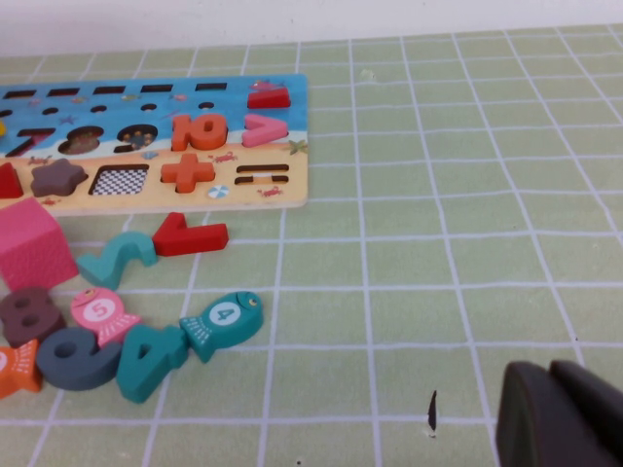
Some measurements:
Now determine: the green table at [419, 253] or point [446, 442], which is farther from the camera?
the green table at [419, 253]
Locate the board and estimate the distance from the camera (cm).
[282, 185], 37 cm
